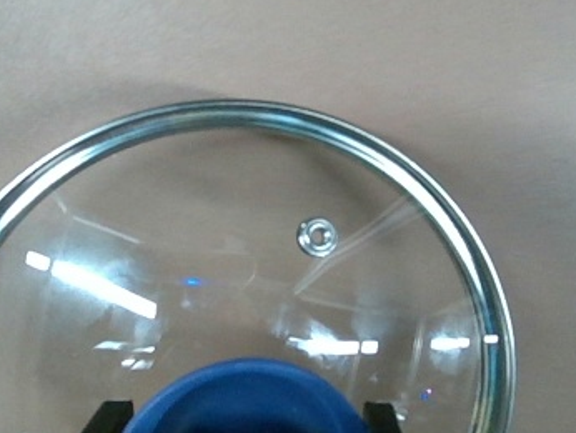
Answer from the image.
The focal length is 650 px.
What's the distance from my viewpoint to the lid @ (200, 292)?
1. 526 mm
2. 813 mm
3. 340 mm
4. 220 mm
4
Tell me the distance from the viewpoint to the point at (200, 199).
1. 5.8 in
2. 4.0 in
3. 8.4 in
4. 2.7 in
3
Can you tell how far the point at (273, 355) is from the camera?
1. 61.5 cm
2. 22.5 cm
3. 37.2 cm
2
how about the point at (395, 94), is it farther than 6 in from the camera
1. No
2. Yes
2
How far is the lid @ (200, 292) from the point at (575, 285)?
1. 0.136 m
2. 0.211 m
1
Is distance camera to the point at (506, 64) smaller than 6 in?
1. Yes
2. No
2
